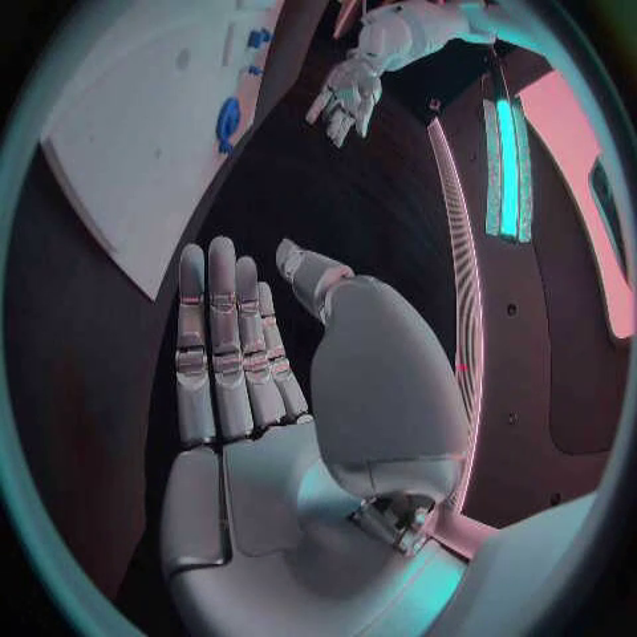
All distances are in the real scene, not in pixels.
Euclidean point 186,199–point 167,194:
52 millimeters.
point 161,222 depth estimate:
145 millimeters.
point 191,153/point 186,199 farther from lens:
Point 186,199.
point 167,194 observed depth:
137 millimeters.
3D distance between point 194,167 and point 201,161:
15 millimeters.
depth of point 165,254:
179 millimeters.
